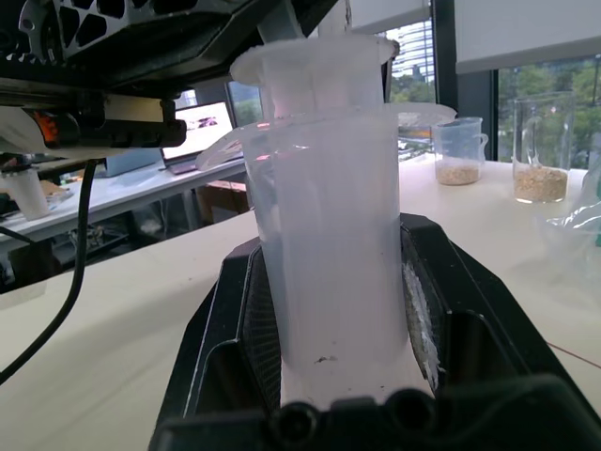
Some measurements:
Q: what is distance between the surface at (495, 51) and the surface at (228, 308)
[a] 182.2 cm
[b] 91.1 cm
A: [b]
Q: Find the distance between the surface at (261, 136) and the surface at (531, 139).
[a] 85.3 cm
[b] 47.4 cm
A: [b]
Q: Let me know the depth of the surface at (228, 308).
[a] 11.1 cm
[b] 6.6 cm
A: [b]
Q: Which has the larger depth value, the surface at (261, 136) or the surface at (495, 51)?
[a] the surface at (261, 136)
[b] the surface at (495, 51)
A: [b]
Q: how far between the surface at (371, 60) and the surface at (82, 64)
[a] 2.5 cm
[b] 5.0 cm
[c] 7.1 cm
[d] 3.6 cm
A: [c]
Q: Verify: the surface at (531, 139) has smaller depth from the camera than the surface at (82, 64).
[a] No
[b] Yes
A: [a]
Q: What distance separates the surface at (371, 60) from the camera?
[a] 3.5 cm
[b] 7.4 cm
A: [b]
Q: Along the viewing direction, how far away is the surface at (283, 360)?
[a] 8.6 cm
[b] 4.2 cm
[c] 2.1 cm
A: [a]
